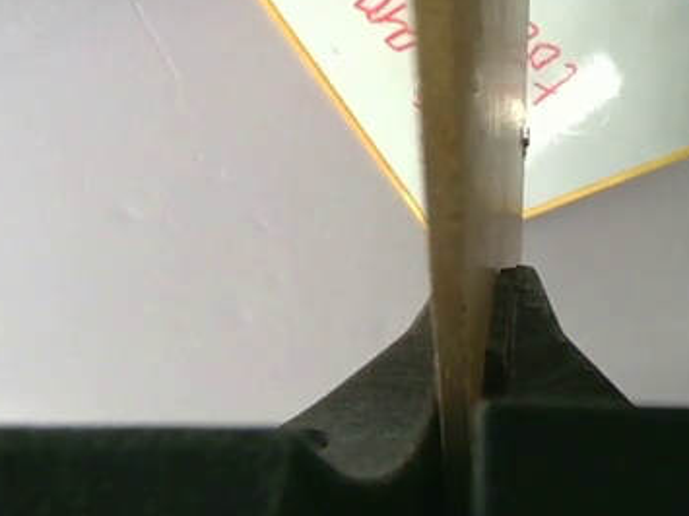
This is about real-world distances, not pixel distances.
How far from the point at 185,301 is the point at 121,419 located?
10.3cm

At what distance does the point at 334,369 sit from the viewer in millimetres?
689

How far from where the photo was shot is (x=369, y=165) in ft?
2.113

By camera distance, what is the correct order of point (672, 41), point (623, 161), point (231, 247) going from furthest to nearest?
point (231, 247) → point (623, 161) → point (672, 41)

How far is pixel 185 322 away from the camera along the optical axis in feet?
2.209

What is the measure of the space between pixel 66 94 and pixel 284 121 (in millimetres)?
145

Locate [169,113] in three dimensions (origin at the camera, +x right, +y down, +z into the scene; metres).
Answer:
(-0.119, -0.103, 0.629)

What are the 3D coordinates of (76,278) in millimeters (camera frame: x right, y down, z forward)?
(-185, 12, 660)

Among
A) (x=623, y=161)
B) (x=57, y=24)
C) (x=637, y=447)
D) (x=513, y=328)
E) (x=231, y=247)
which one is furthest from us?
(x=231, y=247)

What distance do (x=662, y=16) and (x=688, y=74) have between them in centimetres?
4.0

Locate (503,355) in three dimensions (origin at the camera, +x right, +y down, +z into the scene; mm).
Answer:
(19, 12, 99)

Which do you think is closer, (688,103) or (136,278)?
(688,103)

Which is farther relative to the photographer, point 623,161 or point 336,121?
point 336,121

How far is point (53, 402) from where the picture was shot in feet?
2.248

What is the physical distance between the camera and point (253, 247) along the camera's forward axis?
2.161 feet

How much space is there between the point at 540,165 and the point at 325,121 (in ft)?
0.541

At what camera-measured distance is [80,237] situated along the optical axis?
65.2 cm

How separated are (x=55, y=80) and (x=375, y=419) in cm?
58.8

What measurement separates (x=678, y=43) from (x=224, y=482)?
50.4 centimetres

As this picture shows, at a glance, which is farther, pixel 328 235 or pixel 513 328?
pixel 328 235

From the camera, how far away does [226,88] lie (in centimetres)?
62.5

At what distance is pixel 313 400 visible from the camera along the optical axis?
0.696 metres

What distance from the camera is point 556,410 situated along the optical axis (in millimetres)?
35
